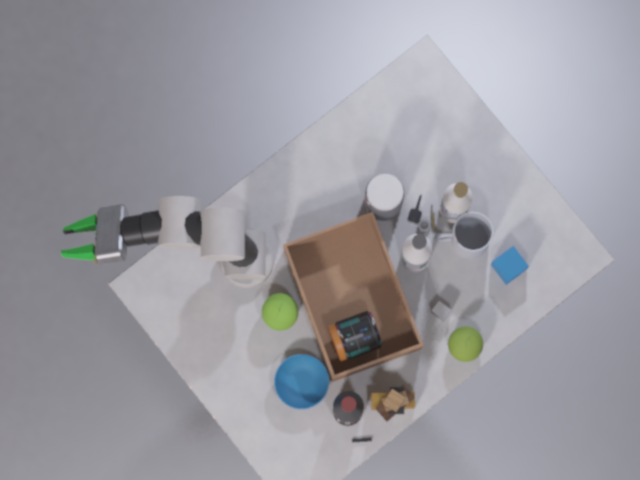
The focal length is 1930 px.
How far into the scene is the block located at (509, 265), counting from the camera?
(a) 252 cm
(b) 404 cm
(b)
Which one is more distant from the lens: the bottle located at (455, 201) or the surface at (498, 23)?
(a) the surface at (498, 23)
(b) the bottle located at (455, 201)
(a)
Depth estimate for the surface at (381, 317), please.
(a) 194 cm
(b) 93 cm
(c) 408 cm
(d) 856 cm
(c)
Give an estimate of the distance between the block located at (509, 265) and the bottle located at (455, 201).
(a) 38 cm
(b) 20 cm
(c) 70 cm
(d) 11 cm
(b)
Camera-to-surface at (616, 139) range?
(a) 503 cm
(b) 114 cm
(c) 54 cm
(d) 239 cm
(a)
Depth to the surface at (303, 297), please.
(a) 282 cm
(b) 571 cm
(c) 401 cm
(d) 811 cm
(c)
Work out how far the surface at (251, 365) is from the camera's viewpoint.
(a) 407 cm
(b) 253 cm
(a)
